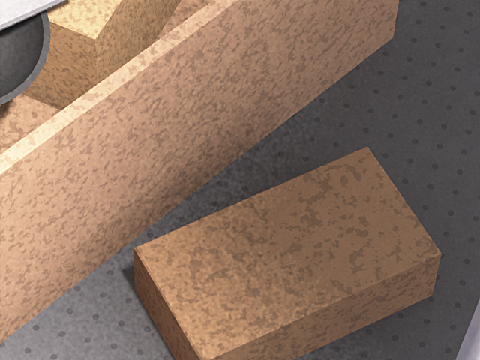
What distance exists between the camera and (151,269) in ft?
2.639

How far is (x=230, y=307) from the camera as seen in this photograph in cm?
79.5

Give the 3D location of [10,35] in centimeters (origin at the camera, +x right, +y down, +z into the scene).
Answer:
(-10.1, -6.4, 83.7)

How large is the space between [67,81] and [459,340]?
0.214m

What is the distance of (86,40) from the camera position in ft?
2.739

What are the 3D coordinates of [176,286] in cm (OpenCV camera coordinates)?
(-2.7, 4.5, 80.0)

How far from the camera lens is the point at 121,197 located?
32.27 inches

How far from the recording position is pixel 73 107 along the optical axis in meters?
0.748

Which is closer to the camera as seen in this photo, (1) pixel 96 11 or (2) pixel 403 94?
(1) pixel 96 11

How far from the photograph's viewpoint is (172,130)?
0.814 m

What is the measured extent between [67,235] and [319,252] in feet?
0.355

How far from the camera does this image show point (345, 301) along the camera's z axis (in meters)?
0.803

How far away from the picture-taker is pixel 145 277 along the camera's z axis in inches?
32.02

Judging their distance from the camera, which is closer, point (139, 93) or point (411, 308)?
point (139, 93)

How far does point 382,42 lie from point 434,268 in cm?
14.4

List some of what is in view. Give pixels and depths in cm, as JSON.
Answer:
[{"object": "box", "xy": [288, 266], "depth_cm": 80.7}]

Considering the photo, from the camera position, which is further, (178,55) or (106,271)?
(106,271)

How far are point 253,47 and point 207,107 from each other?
0.033 meters
